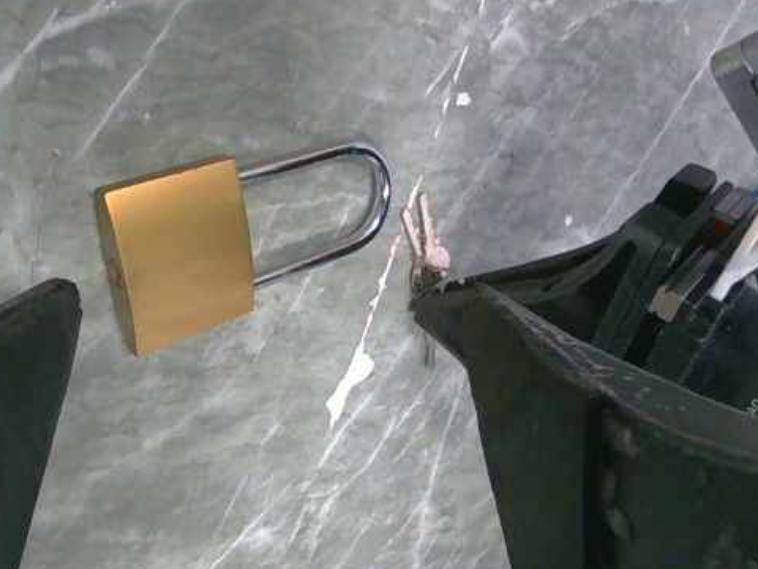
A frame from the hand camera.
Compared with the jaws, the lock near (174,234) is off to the left.
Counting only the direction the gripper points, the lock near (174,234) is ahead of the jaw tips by 0.049 metres.
